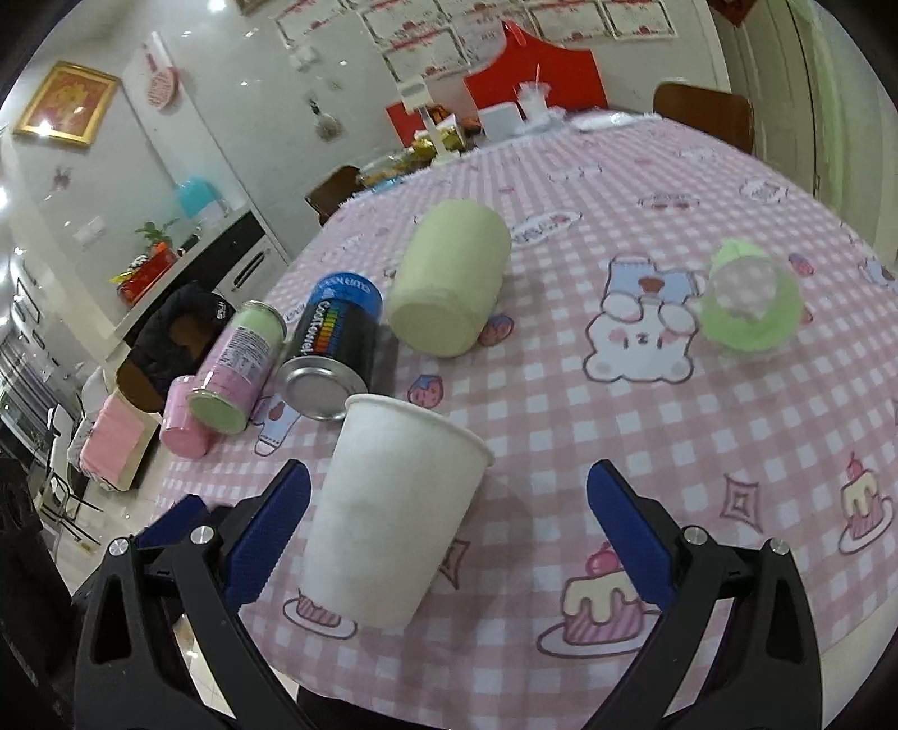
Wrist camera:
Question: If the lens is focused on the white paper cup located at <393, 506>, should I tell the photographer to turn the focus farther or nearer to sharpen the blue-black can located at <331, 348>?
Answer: farther

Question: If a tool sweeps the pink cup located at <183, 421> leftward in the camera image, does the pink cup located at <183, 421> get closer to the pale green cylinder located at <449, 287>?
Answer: no

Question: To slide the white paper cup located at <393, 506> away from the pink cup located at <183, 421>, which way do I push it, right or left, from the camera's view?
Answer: right

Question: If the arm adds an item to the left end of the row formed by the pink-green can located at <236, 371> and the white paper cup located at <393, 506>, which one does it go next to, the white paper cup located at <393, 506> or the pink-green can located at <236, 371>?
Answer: the pink-green can

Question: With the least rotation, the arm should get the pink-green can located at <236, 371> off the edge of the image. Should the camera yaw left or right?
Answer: right

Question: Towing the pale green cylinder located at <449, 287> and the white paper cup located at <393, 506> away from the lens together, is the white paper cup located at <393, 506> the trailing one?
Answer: yes

